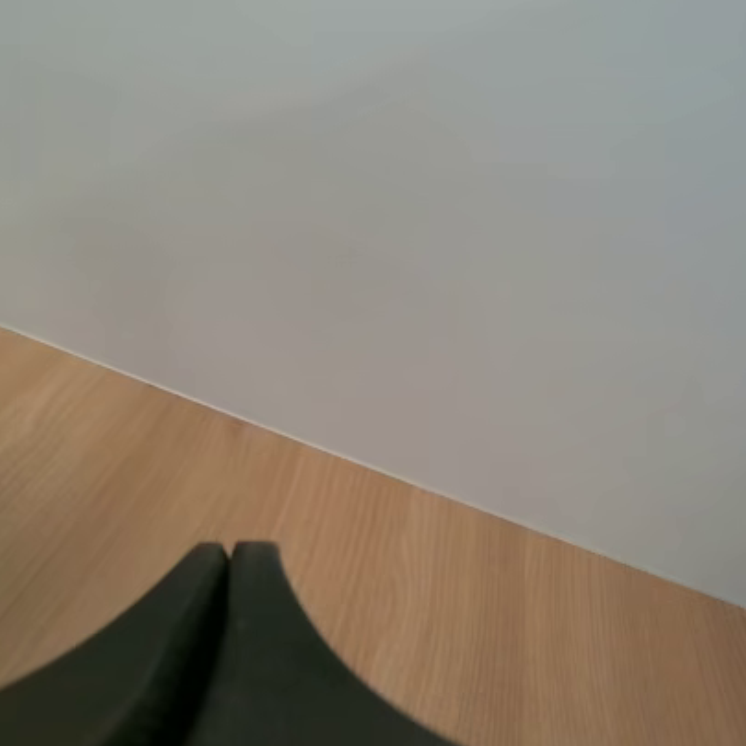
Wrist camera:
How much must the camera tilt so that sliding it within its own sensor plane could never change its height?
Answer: about 57 degrees
